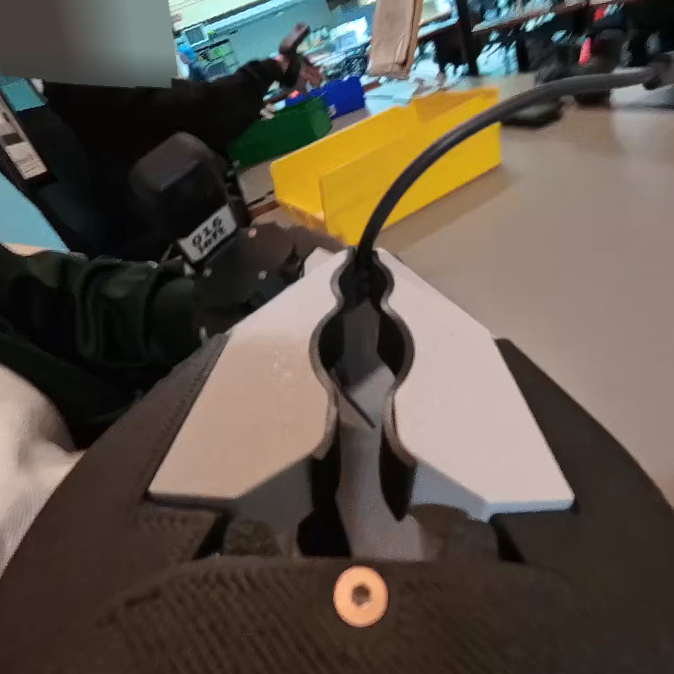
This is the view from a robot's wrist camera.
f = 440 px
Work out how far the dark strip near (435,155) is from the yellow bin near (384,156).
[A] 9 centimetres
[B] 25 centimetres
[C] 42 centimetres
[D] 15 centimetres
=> [C]
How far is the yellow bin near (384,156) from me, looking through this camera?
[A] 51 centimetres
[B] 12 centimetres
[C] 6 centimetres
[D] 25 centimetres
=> [A]
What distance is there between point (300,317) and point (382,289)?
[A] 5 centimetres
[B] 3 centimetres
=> [B]
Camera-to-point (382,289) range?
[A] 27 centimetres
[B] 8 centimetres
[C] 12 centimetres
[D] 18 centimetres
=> [C]
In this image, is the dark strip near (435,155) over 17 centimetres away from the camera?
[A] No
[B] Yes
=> [A]
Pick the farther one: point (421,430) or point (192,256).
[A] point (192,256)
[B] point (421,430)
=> [A]
